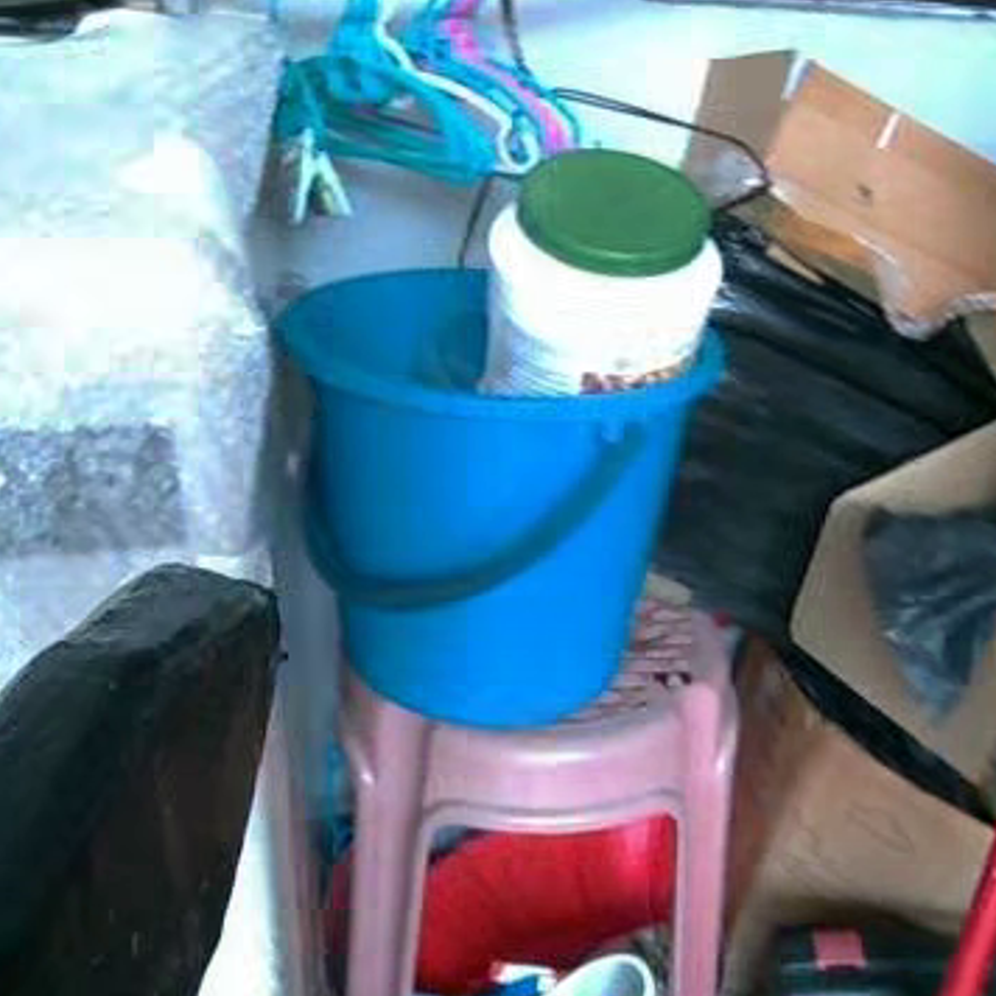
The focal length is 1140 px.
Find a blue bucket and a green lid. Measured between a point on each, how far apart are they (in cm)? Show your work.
Blue bucket: at (510, 580), depth: about 68.4 cm
Green lid: at (608, 214), depth: about 62.7 cm
Gap in the image plane: about 21.1 cm
Depth gap = 68.4 - 62.7 = 5.7 cm
Distance = sqrt(gap in the image plane^2 + depth gap^2) = sqrt(21.1^2 + 5.7^2) = 21.9 cm
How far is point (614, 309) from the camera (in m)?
0.619
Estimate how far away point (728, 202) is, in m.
0.860
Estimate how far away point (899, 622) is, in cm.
74.6
